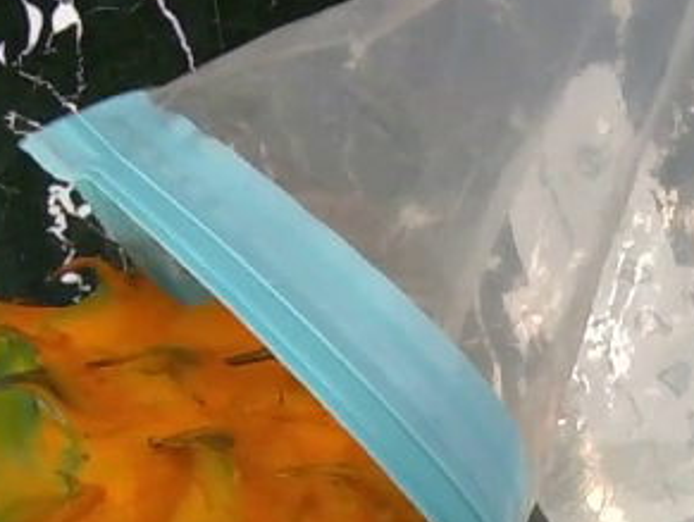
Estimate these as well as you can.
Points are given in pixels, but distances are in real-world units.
Euclidean pixel (67, 365)–pixel (330, 139): 17.5 cm
nearest to cam (pixel (67, 365)|pixel (60, 246)): pixel (67, 365)
depth of pixel (423, 272): 30.3 cm
nearest to cam (pixel (330, 139)|pixel (311, 432)): pixel (311, 432)
pixel (511, 234) z-depth: 30.2 cm
3D distance between pixel (511, 234) and pixel (311, 432): 17.4 cm
pixel (315, 139) observed depth: 30.8 cm
